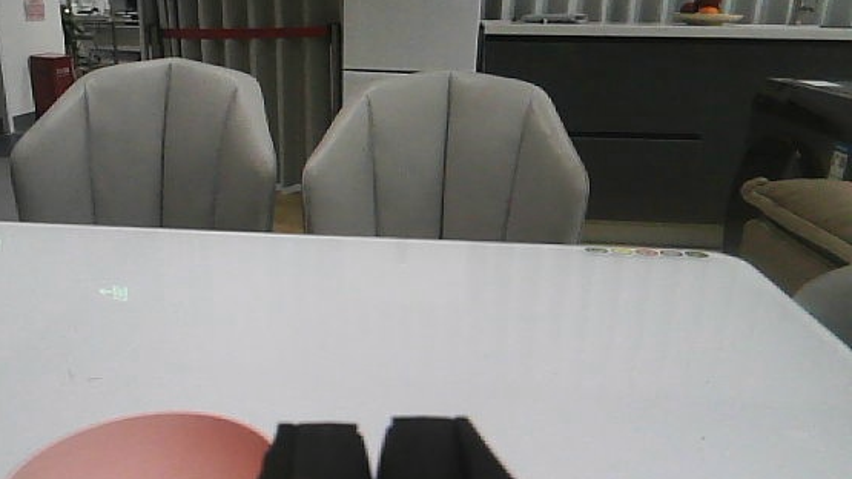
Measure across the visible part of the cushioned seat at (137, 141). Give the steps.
Actual size ≈ 43.9 cm
Endpoints: (24, 136), (273, 147)
Size in the image = √((273 − 24)² + (147 − 136)²) = 249 px
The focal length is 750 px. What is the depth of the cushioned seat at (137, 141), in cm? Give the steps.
Distance from the camera = focal length × actual size / size in the image = 750 × 43.9 / 249 = 132.2 cm
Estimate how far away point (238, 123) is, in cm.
134.6
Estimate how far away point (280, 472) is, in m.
0.098
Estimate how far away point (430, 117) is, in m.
1.342
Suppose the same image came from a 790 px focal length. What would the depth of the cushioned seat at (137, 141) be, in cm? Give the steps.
Distance from the camera = focal length × actual size / size in the image = 790 × 43.9 / 249 = 139.3 cm
